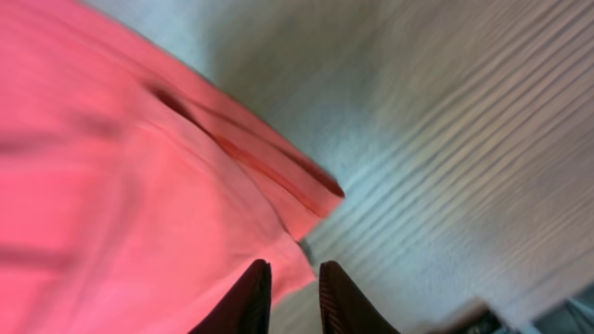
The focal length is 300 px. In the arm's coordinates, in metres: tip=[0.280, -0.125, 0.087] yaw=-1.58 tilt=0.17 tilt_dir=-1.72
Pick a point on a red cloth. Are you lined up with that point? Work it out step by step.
Red cloth: at (160, 191)
Spot straight below the gripper: (268, 156)
Gap right in the image ~ -0.065 m
Gap up in the image ~ -0.019 m
Image right, in the arm's axes = (cos(yaw), sin(yaw)) = (cos(-1.58), sin(-1.58)) = (-0.009, -1.000)
Image up, in the arm's axes = (-sin(yaw), cos(yaw)) = (1.000, -0.009)
Move = gap right * image right + gap up * image up = -0.065 * (-0.009, -1.000) + (-0.019) * (1.000, -0.009) = (-0.018, 0.065) m
Target = tip + move = (0.280, -0.125) + (-0.018, 0.065) = (0.262, -0.060) m
Distance to move = sqrt((-0.018)**2 + 0.065**2) = 0.067 m
Lined up (within 0.02 m)? 0.067 >= 0.02, so no
